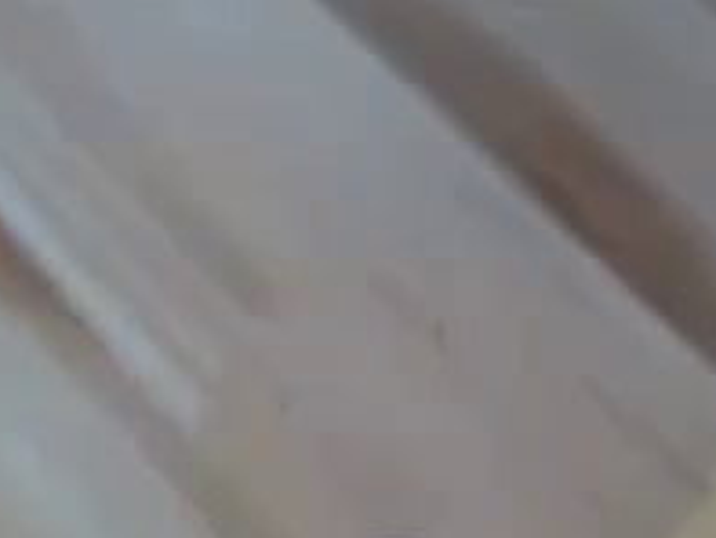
Question: Which is at a greater distance from the camera, the point at (608, 354) or the point at (59, 165)? Return JSON.
Answer: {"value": "point at (59, 165)"}

Question: What is the true 3D distance from the point at (16, 49) to the point at (281, 296)? Answer in centimeters. Return JSON.
Answer: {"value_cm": 8.9}

Question: Which is farther from the spot the photo was taken from, the point at (281, 296) or the point at (16, 49)? Return JSON.
Answer: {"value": "point at (16, 49)"}

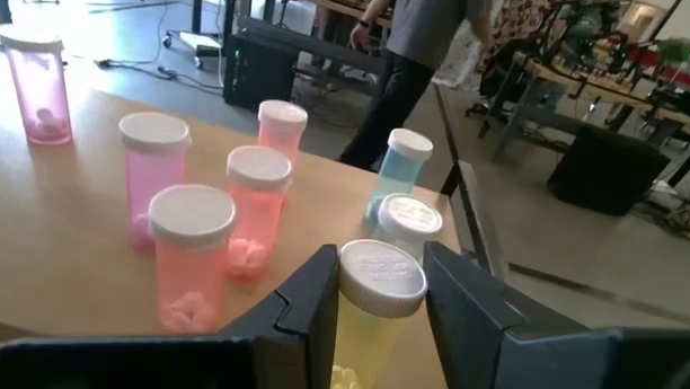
Question: Which is at a greater distance from the camera, the point at (593, 51) or the point at (534, 219)? Return JSON.
Answer: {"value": "point at (593, 51)"}

Question: What is the true 3D distance from the point at (658, 20) to the point at (333, 135)? Answer in centimeters. Return JSON.
Answer: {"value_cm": 311.7}

Question: Which is farther from the spot the photo was taken from, the point at (333, 135) or the point at (210, 56)? Return JSON.
Answer: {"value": "point at (210, 56)"}

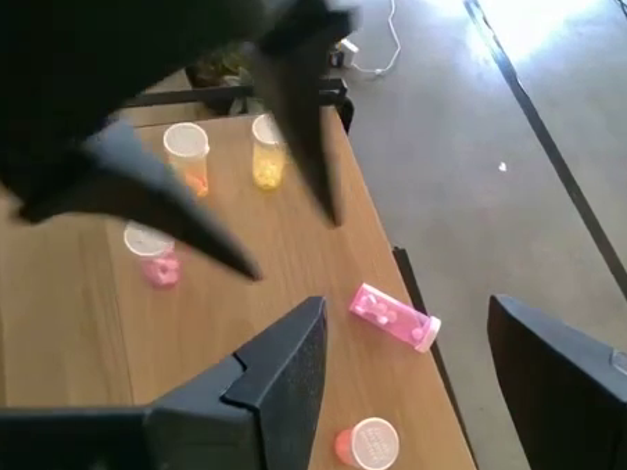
Question: Which is at a greater distance from the camera, the point at (322, 341) or the point at (493, 128)? Return JSON.
Answer: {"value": "point at (493, 128)"}

Question: What is the true 3D distance from the point at (434, 296) to the point at (562, 154)? Answer in centimeters. Return JSON.
Answer: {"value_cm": 93.9}

Question: Which is farther from the spot the photo was taken from, the point at (562, 154) or the point at (63, 11)? Return JSON.
Answer: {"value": "point at (562, 154)"}

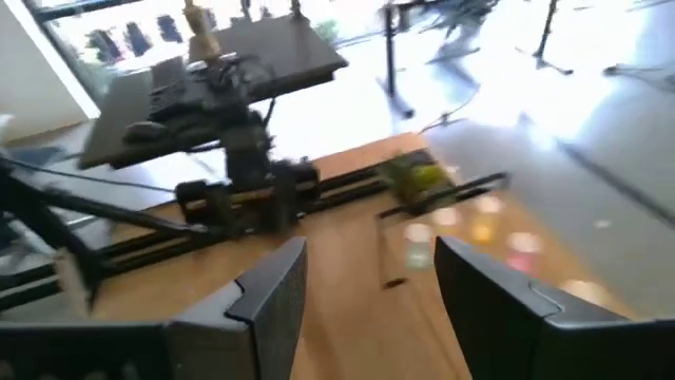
Question: Which is at a greater distance from the camera, the point at (469, 252) or the point at (645, 227)? Return JSON.
Answer: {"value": "point at (645, 227)"}

Question: What is the true 3D distance from the point at (469, 252) to the point at (645, 227)? Answer in centimeters. Return JSON.
Answer: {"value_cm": 202.0}

Question: Which is farther from the spot the photo was taken from, the point at (56, 106) or the point at (515, 98)? Return JSON.
Answer: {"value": "point at (56, 106)"}

